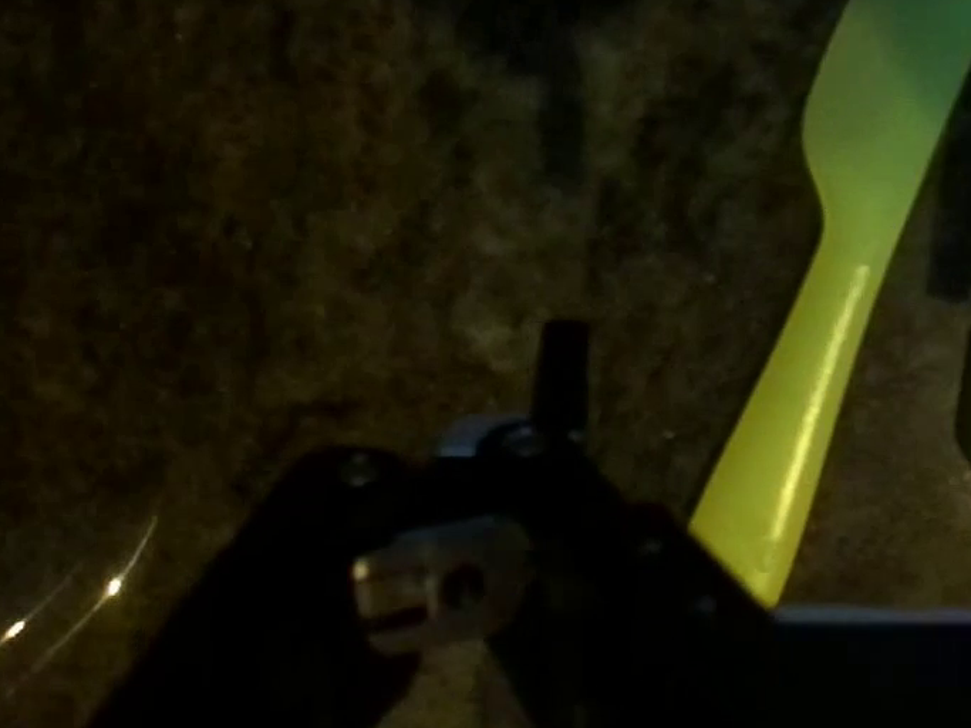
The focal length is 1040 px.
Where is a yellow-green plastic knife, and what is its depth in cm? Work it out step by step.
Pixel: (919, 14)
Endpoints: (803, 122), (924, 172)
Apparent size = √((924 - 803)² + (172 - 122)²) = 131 px
True size ≈ 2.2 cm
Depth = focal length × true size / apparent size = 1040 × 2.2 / 131 = 17.5 cm
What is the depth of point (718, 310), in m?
0.199
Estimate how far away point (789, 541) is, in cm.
21.0
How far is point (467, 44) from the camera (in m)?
0.193
